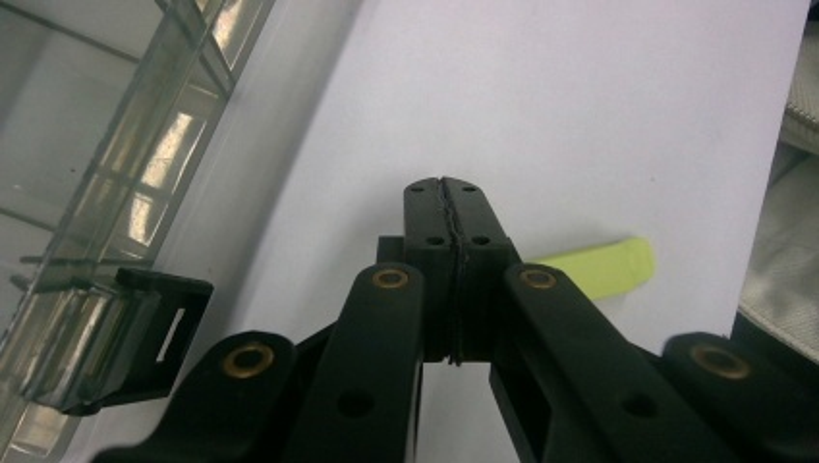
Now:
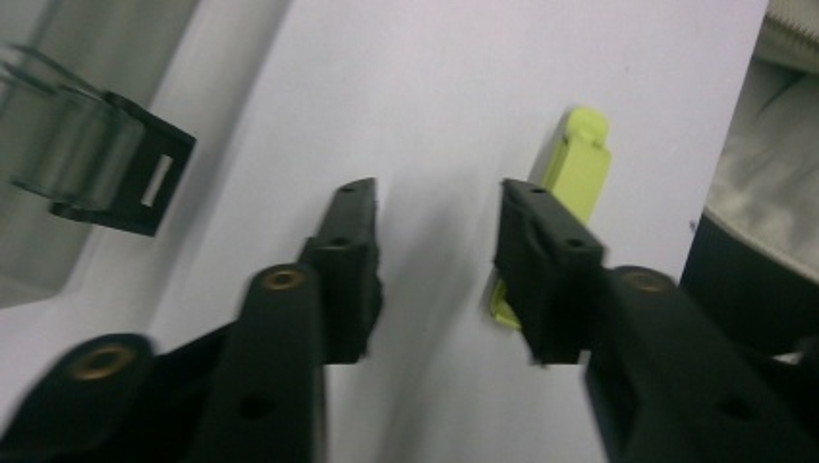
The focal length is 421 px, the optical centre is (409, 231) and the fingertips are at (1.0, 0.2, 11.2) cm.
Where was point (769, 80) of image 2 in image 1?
[780, 159]
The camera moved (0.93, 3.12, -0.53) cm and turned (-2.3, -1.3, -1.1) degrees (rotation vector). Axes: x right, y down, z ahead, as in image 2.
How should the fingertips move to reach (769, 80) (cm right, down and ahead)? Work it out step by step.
Match in image 1: (780, 159)
Lens distortion: small
Corrected for the turn = (780, 159) rotated by (2.3, 1.3, 1.1) degrees = (802, 147)
Parallax in y = 147 − 80 = 67 px
Pixels from centre = 147 − 231 = -84 px
Depth = (focal length × move down − pixels from centre × move ahead) / parallax = (421 × 3.12 − (-84) × (-0.53)) / 67 = (1313.52 − 44.52) / 67 = 1269 / 67 = 18.9 cm
Right of the camera ≈ 16.3 cm
Down from the camera ≈ -6.9 cm
Offset = (right, down, depth) − fingertips = (16.3, -6.9, 18.9) − (1.0, 0.2, 11.2) = (15.3, -7.1, 7.7) cm
Between the fingers? no
